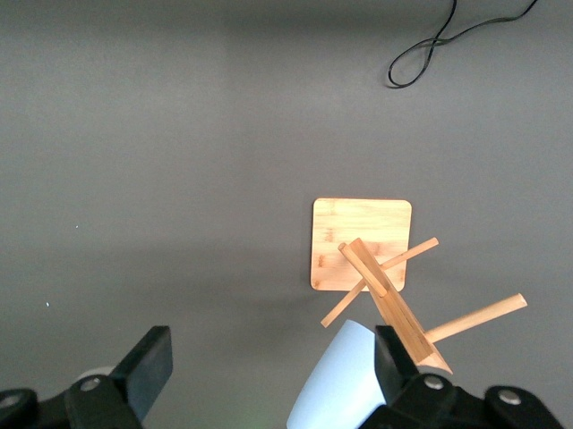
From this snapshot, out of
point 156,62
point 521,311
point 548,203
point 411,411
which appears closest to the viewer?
point 411,411

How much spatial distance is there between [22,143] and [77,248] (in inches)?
7.58

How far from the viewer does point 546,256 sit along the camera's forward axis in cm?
58.8

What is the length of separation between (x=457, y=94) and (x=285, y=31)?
0.284m

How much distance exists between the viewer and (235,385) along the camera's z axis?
0.646 metres

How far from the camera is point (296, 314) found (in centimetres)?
61.5

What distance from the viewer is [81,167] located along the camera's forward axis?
56.8cm

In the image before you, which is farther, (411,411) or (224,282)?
(224,282)

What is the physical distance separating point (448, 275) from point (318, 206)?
0.260 metres

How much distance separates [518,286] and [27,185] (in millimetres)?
859

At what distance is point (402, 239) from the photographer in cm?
57.1

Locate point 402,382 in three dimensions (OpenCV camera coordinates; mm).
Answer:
(37, 55, 113)

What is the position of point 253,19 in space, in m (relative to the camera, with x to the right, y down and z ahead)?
(-0.053, -0.297, 0.519)

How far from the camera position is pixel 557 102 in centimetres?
53.7

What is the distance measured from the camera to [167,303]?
2.015 feet

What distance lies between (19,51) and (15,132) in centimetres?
12.5

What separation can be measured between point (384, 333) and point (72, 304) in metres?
0.651

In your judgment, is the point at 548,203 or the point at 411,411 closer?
the point at 411,411

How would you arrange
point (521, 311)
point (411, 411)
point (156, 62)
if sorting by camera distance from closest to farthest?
point (411, 411) → point (156, 62) → point (521, 311)

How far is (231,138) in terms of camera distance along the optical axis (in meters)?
0.555

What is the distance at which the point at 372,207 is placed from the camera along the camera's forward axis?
563 mm

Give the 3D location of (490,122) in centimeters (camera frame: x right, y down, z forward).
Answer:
(31.9, -14.8, 54.4)

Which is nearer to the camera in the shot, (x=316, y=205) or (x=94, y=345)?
(x=316, y=205)
